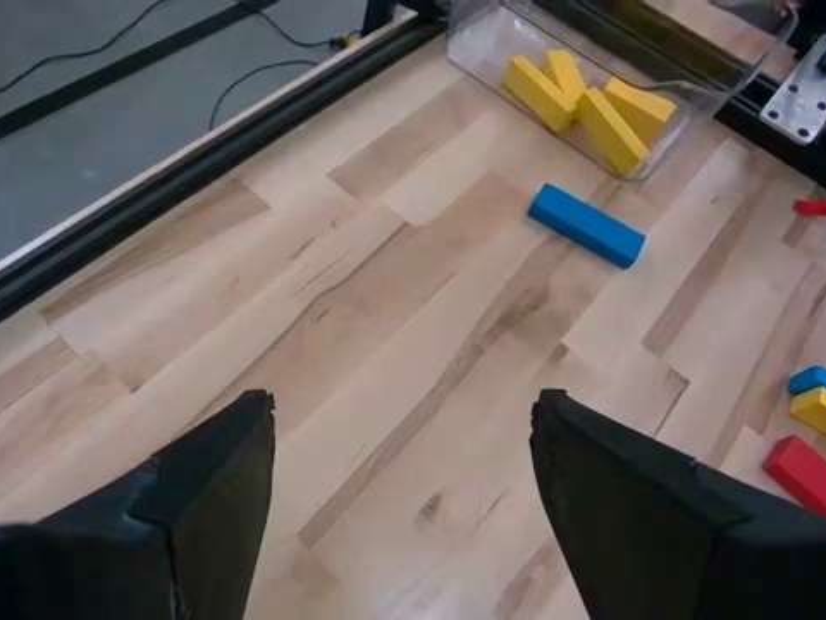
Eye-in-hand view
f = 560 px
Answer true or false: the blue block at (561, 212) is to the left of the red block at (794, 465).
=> true
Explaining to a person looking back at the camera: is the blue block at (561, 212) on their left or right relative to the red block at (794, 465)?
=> right
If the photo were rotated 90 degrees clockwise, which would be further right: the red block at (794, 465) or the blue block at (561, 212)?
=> the blue block
